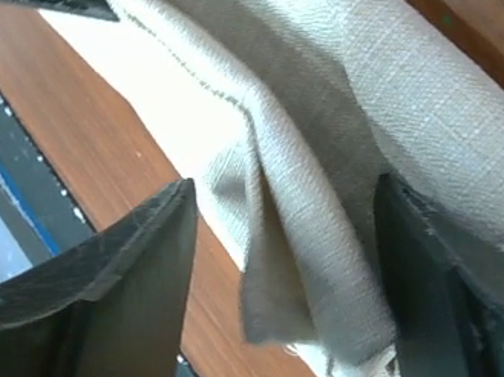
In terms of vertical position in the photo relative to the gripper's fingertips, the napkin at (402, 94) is further up.
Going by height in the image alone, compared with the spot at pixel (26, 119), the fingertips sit lower.
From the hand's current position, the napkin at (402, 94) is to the right.
